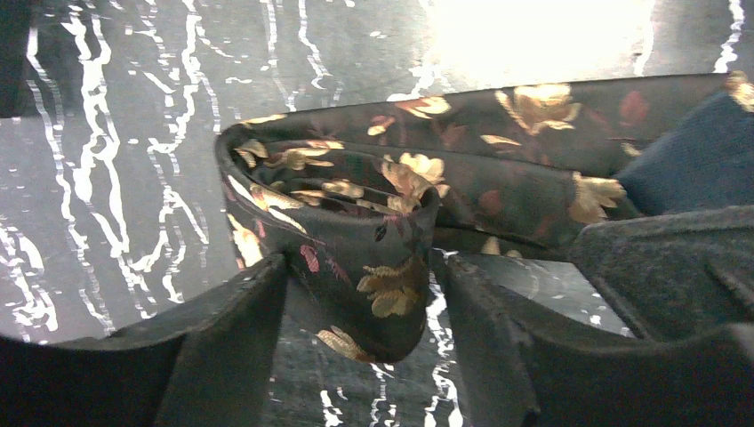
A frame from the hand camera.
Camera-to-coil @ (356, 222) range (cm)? approx. 12.2 centimeters
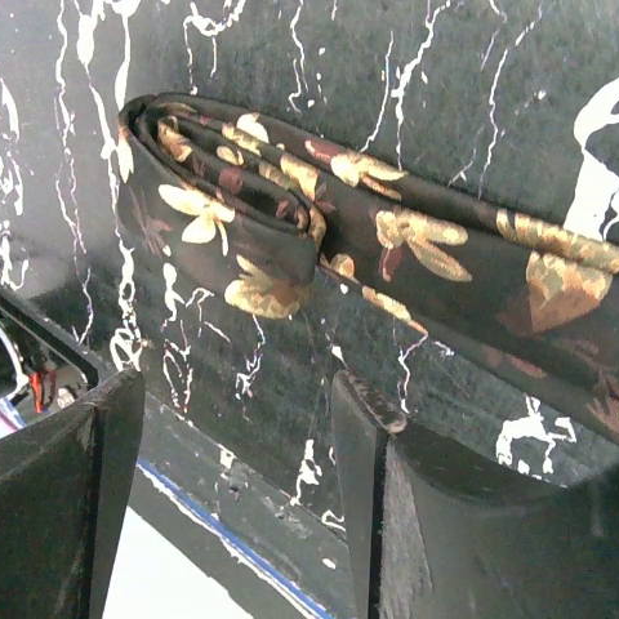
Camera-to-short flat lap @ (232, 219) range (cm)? approx. 17.0 centimeters
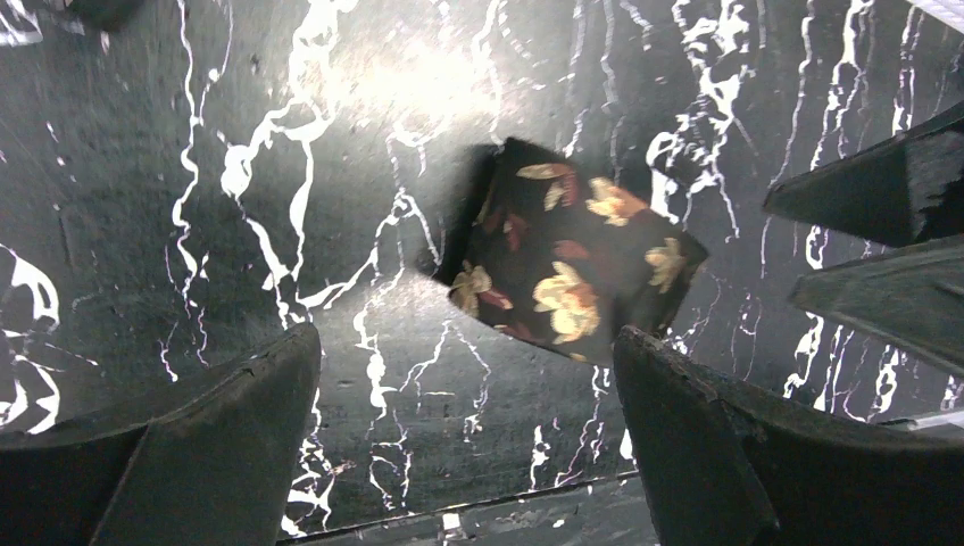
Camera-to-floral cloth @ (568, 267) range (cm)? approx. 19.4 centimeters
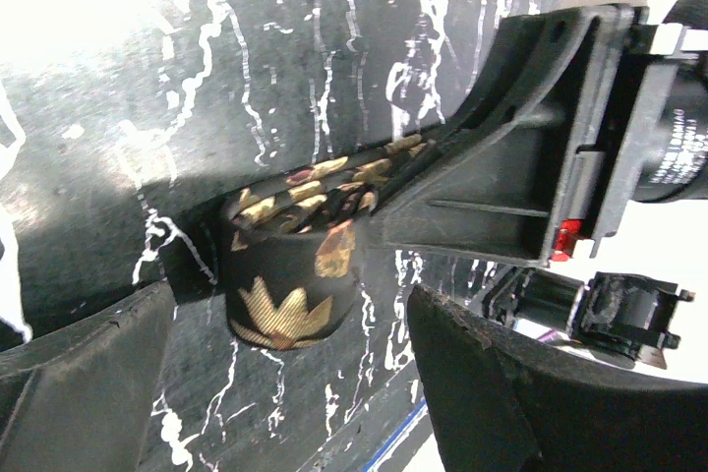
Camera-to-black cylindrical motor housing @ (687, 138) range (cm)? approx. 16.5 centimeters
